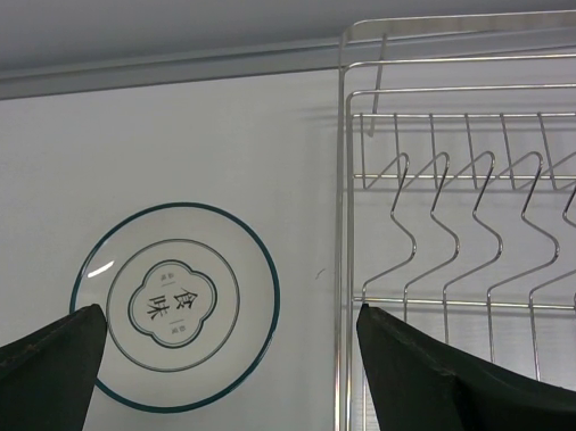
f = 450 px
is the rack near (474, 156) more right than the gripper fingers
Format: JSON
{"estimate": true}
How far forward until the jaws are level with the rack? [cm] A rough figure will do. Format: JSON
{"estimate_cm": 25}
